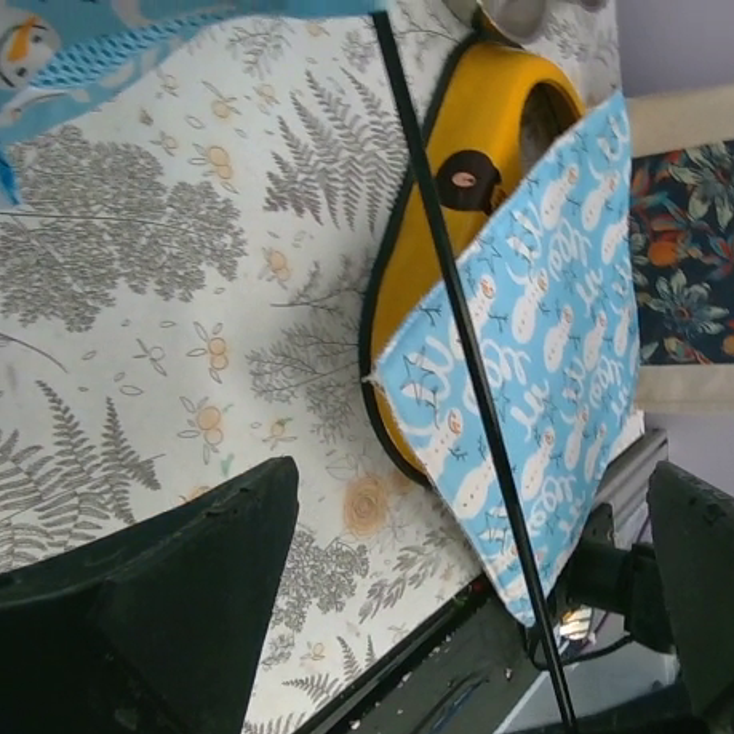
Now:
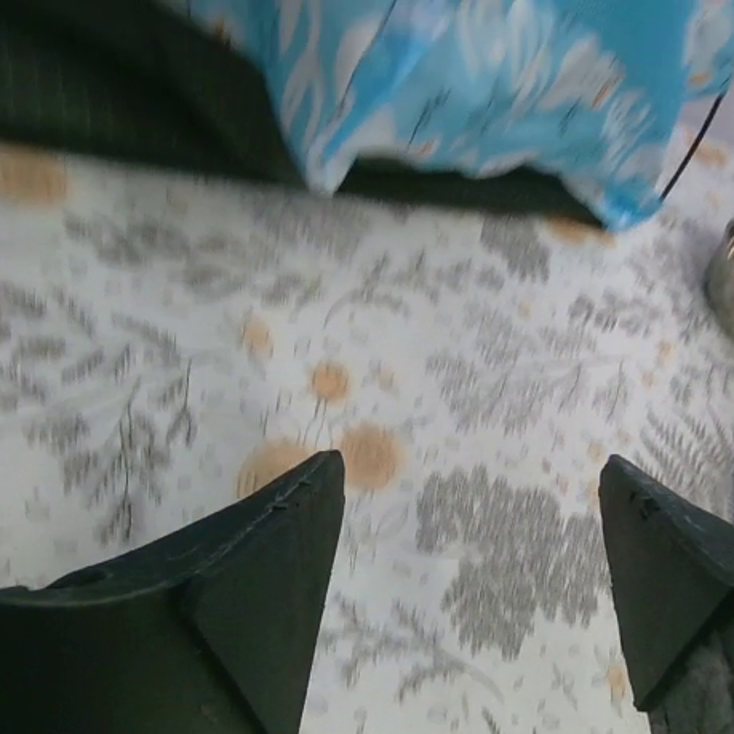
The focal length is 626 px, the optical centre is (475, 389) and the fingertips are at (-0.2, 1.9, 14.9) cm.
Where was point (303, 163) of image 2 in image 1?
out of view
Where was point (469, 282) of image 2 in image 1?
out of view
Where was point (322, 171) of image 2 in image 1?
out of view
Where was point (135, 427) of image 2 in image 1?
out of view
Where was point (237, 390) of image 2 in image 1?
out of view
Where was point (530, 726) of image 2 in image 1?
[103, 394]
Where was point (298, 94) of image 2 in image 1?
out of view
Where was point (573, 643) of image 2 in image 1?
[167, 317]
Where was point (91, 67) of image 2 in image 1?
out of view
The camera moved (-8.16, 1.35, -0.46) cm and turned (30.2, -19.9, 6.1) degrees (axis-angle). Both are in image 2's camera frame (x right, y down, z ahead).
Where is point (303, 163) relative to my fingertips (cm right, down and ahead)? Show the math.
Same point in image 1: out of view, so can't triangulate
Estimated depth ≈ 18.3 cm
Right of the camera = (x − centre x) × depth / focal length = (303 − 475) × 18.3 / 626 = -5.0 cm
Down from the camera = (y − centre y) × depth / focal length = (163 − 389) × 18.3 / 626 = -6.6 cm
Offset = (right, down, depth) − fingertips = (-5.0, -6.6, 18.3) − (-0.2, 1.9, 14.9) = (-4.8, -8.5, 3.4) cm
Would closing now pinch that exact spot? no
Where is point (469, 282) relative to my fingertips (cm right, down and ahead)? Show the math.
Same point in image 1: out of view, so can't triangulate
Estimated depth ≈ 36.5 cm
Right of the camera = (x − centre x) × depth / focal length = (469 − 475) × 36.5 / 626 = -0.3 cm
Down from the camera = (y − centre y) × depth / focal length = (282 − 389) × 36.5 / 626 = -6.2 cm
Offset = (right, down, depth) − fingertips = (-0.3, -6.2, 36.5) − (-0.2, 1.9, 14.9) = (-0.1, -8.1, 21.6) cm
Would closing now pinch that exact spot? no
